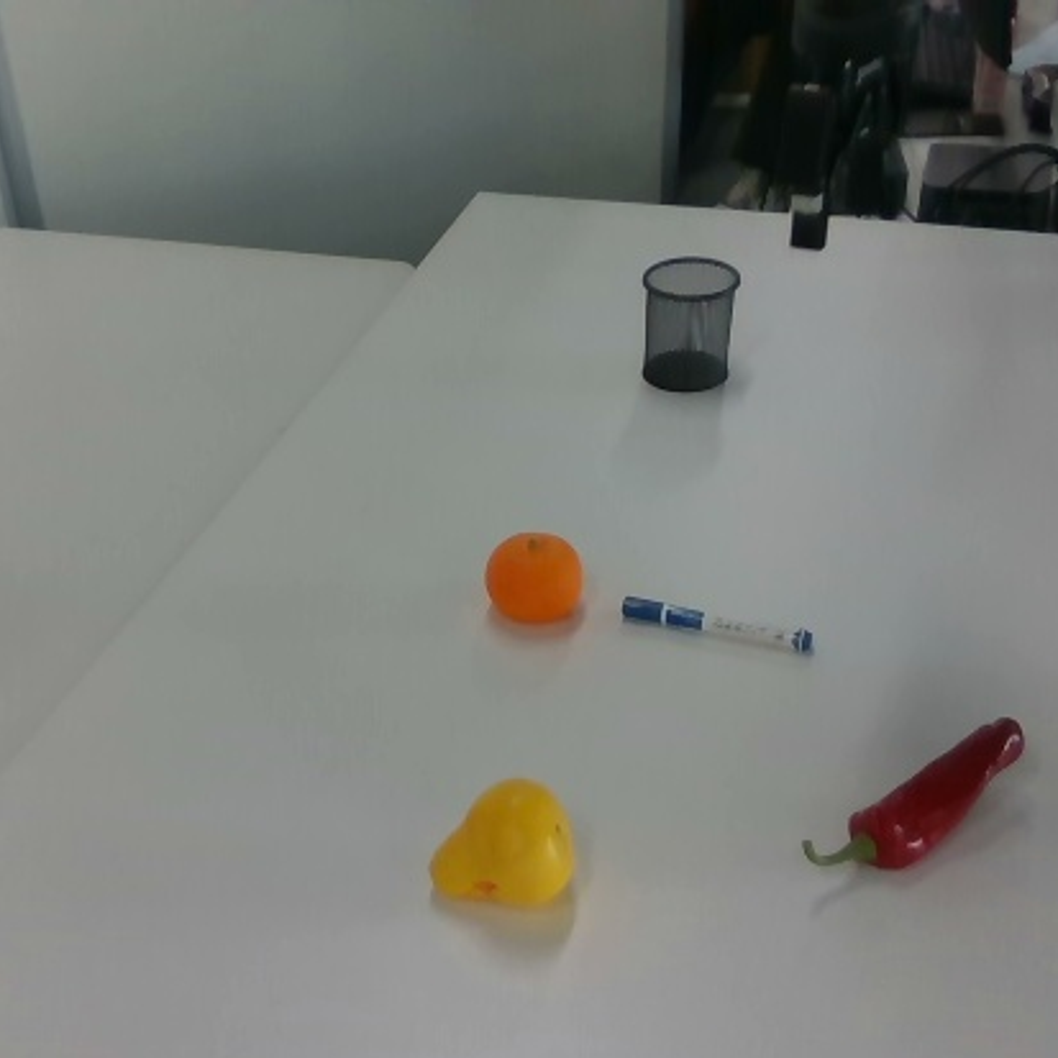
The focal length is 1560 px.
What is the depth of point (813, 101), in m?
0.919
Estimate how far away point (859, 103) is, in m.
0.950
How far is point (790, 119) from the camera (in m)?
0.931
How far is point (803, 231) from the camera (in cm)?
97.5
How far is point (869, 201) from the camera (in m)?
1.041
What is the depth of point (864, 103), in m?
0.949
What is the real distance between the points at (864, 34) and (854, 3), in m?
0.019
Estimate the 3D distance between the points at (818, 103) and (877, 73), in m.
0.085
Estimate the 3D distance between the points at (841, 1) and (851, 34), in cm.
2.0
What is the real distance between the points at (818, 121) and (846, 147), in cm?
4.0
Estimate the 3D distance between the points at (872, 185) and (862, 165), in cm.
1.5
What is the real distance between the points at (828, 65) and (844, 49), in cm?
1.2
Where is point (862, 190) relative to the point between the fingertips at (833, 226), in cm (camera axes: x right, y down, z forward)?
2.5, -3.0, 2.3
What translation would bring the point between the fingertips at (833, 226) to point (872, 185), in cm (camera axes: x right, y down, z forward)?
3.0, -3.1, 1.7
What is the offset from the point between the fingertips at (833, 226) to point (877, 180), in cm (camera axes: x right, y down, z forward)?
3.3, -3.4, 1.3
